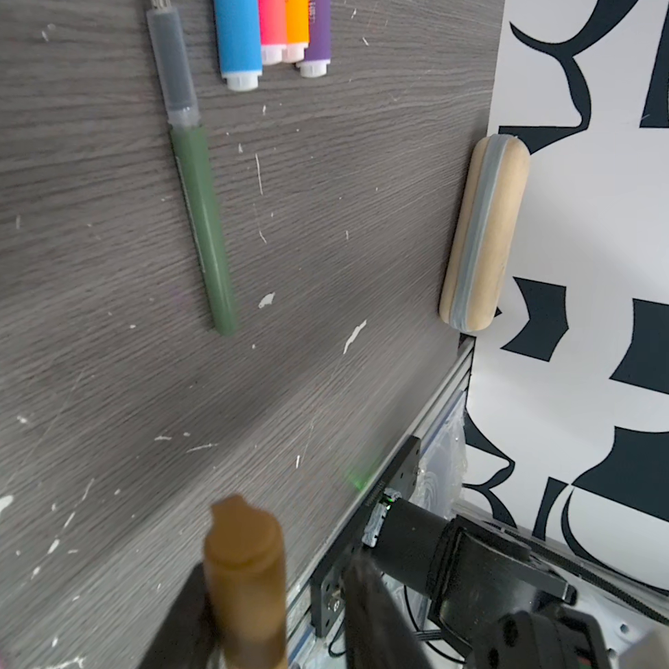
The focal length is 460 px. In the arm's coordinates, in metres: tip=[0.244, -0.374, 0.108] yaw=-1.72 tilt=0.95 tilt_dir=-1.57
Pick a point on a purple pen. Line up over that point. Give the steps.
Purple pen: pixel (317, 6)
Spot straight below the gripper: (32, 438)
Gap right in the picture ≈ 0.132 m
Gap up in the picture ≈ 0.132 m
Picture right, in the arm's axes = (cos(yaw), sin(yaw)) = (cos(-1.72), sin(-1.72)) = (-0.149, -0.989)
Picture up, in the arm's axes = (-sin(yaw), cos(yaw)) = (0.989, -0.149)
Move = gap right * picture right + gap up * picture up = 0.132 * (-0.149, -0.989) + 0.132 * (0.989, -0.149) = (0.111, -0.150) m
New position = tip + move = (0.244, -0.374) + (0.111, -0.150) = (0.355, -0.524) m
Length of the move = sqrt(0.111^2 + (-0.150)^2) = 0.187 m
Already lined up (within 0.02 m)? 0.187 >= 0.02, so no
